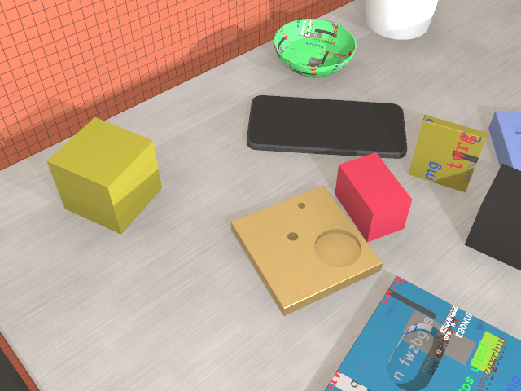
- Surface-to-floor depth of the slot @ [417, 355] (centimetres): 1.2 cm
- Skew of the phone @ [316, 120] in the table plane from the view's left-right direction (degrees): 5 deg
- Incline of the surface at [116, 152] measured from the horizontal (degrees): 0 deg
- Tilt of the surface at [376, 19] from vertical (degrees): 6 deg
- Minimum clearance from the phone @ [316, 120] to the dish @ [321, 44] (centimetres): 3.2 cm
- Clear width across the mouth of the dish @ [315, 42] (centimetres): 8.7 cm
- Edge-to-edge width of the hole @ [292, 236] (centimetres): 0.9 cm
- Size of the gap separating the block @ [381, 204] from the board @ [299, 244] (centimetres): 0.6 cm
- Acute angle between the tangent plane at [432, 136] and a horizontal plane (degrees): 90 deg
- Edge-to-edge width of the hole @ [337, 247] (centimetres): 3.8 cm
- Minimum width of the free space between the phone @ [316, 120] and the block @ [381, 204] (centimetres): 3.1 cm
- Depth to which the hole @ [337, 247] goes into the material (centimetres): 0.5 cm
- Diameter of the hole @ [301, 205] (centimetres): 0.6 cm
